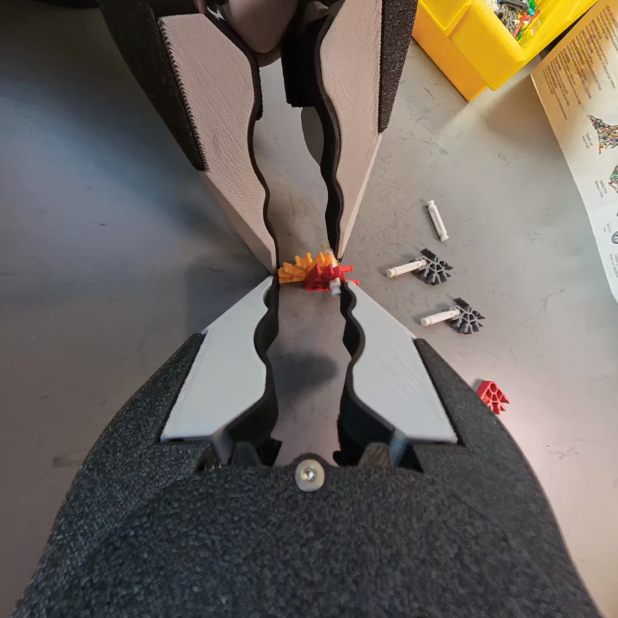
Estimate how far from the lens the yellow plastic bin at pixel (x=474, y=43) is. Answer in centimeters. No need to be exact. 21 centimeters
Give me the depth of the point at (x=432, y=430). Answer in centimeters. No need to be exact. 6 centimeters
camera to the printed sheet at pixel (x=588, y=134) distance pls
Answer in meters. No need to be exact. 0.28 meters
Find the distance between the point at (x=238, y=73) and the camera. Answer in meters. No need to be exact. 0.09 meters
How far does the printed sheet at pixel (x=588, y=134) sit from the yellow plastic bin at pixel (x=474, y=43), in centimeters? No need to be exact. 18 centimeters
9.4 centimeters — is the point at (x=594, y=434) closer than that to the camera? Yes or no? no
